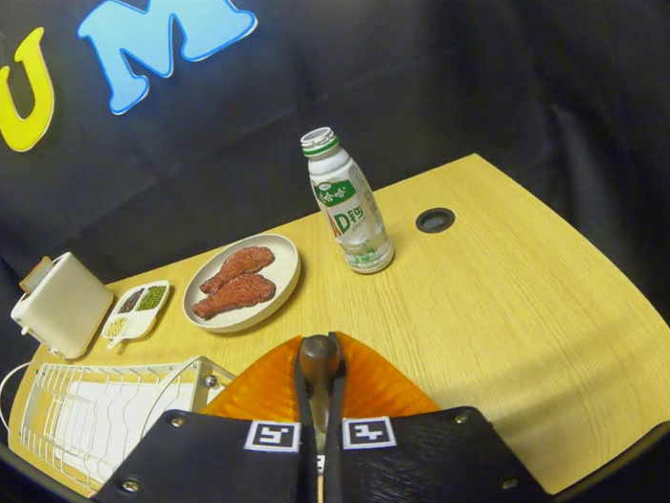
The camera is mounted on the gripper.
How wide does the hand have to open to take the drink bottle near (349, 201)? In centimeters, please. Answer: 5.5 cm
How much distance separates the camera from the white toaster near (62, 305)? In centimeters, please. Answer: It's 42.1 cm away.
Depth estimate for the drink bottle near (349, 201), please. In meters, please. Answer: Its depth is about 0.303 m.
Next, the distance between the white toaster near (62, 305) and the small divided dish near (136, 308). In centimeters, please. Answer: Roughly 16.4 cm.
